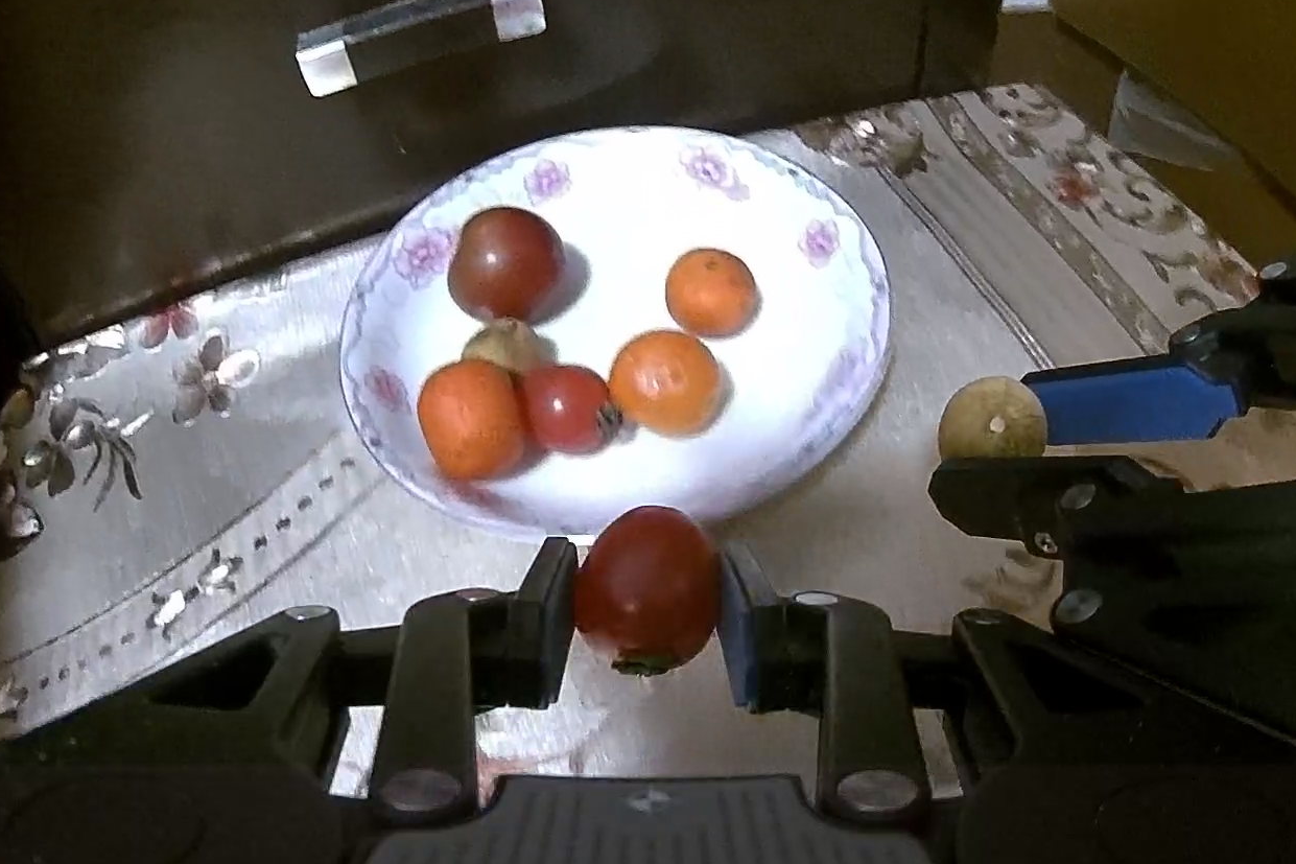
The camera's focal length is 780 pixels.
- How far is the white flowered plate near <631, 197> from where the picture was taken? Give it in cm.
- 30.3 centimetres
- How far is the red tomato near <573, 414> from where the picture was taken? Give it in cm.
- 22.5 centimetres
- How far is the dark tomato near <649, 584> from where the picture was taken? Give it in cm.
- 13.9 centimetres
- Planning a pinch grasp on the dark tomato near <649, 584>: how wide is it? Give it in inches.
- 1.2 inches
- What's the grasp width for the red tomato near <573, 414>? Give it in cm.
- 2.7 centimetres
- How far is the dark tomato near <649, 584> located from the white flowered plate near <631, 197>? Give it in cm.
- 19.7 centimetres
